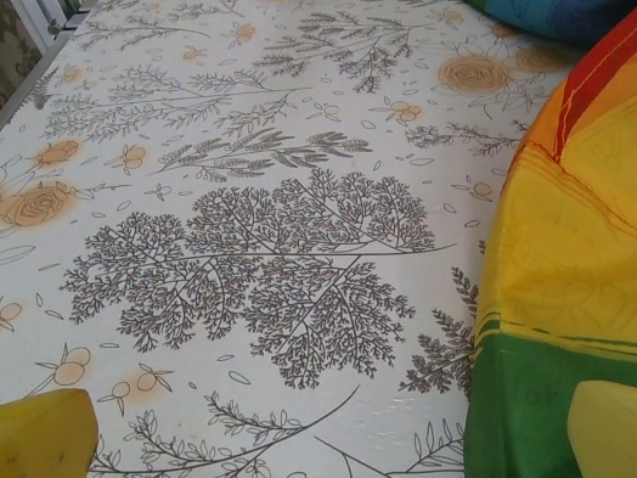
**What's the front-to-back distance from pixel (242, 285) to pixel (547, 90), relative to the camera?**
roughly 63 millimeters

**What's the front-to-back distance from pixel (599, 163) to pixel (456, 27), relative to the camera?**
roughly 150 millimeters

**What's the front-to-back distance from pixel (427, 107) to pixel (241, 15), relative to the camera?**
roughly 87 millimeters

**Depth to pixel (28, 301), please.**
roughly 195 millimeters

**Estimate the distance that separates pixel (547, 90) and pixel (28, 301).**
roughly 272 millimeters

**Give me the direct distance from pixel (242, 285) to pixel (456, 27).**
roughly 227 millimeters

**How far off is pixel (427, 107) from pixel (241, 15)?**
roughly 170 millimeters

